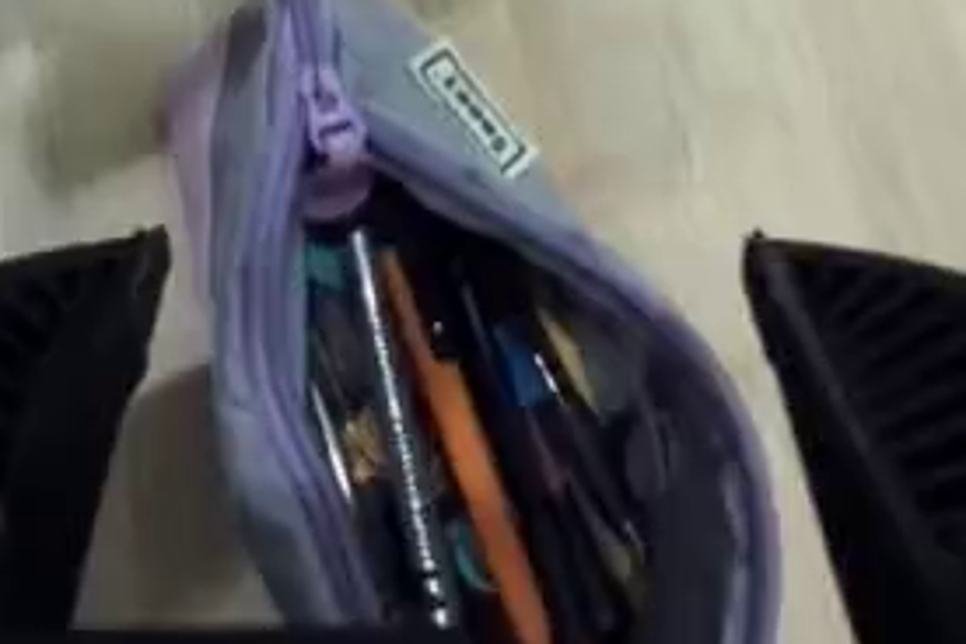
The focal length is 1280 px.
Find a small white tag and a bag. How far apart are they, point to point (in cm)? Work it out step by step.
Small white tag: at (442, 75), depth ≈ 32.7 cm
Bag: at (327, 99), depth ≈ 28.3 cm
Offset across the image ≈ 2.7 cm
Depth offset = 32.7 - 28.3 = 4.4 cm
Straight-line distance = √(offset across the image² + depth offset²) = √(2.7² + 4.4²) = 5.2 cm
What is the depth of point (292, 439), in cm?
27.0
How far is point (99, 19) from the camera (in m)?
0.37
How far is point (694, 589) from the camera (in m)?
0.30
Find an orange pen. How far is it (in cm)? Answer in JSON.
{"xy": [456, 425], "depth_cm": 32.8}
